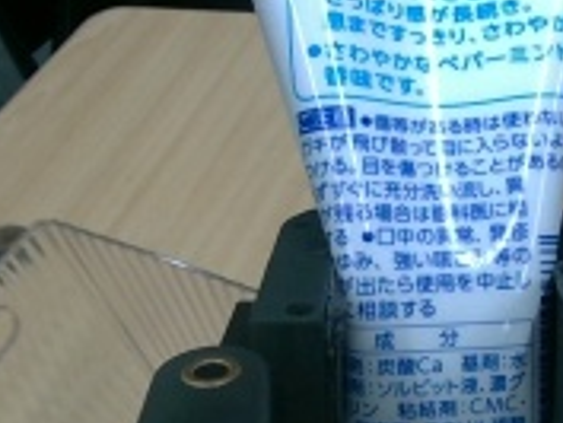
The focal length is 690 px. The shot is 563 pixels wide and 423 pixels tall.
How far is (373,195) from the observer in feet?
0.286

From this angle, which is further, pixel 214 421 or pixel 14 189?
pixel 14 189

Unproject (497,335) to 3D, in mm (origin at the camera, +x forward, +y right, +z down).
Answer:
(85, 28, 16)

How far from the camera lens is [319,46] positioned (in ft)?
0.289

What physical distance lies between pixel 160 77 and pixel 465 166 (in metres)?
0.438

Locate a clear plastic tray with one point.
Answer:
(17, 329)

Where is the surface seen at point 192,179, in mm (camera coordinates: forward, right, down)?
(419, -50, -18)

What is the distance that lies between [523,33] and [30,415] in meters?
0.218

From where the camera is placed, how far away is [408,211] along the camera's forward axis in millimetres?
86

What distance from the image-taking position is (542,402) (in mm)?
86

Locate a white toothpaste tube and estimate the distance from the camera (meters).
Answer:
(437,131), 0.086 meters

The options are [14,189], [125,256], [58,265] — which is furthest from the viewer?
[14,189]

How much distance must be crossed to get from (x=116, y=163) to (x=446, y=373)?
38.3cm

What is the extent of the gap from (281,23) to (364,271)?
0.033 m

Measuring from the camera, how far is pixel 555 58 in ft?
0.274

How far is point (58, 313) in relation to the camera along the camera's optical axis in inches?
9.80

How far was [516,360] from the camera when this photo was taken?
0.278 feet

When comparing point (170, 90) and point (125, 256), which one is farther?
point (170, 90)

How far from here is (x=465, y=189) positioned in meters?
0.085
